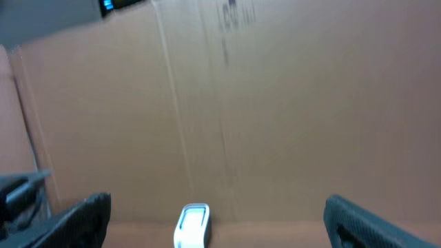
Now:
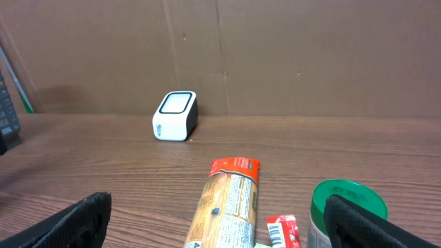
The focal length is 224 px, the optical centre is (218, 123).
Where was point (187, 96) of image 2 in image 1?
[202, 210]
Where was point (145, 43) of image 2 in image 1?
[164, 163]
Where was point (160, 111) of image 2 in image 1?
[180, 228]
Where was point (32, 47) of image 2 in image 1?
[66, 166]
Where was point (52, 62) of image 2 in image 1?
[81, 178]
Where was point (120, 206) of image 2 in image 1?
out of view
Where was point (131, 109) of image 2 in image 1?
[149, 217]
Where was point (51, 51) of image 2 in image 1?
[82, 169]
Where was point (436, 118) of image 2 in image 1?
[415, 219]
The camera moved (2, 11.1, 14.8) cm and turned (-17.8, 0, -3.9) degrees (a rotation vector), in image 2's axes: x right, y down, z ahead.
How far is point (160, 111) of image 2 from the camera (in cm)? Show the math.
In image 1: (180, 228)
Lens distortion: small
Corrected for the turn = (180, 228) rotated by (17.8, 0, 3.9) degrees = (179, 149)
Parallax in y = 149 - 111 = 38 px
Pixels from centre = 149 - 123 = 26 px
Depth = (focal length · move down - pixels from centre · move ahead) / parallax = (224 · 11.1 - 26 · 14.8) / 38 = (2486.4 - 384.8) / 38 = 2101.6 / 38 = 55.3 cm
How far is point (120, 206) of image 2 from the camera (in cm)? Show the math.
In image 1: out of view, so can't triangulate
Depth ≈ 36.2 cm
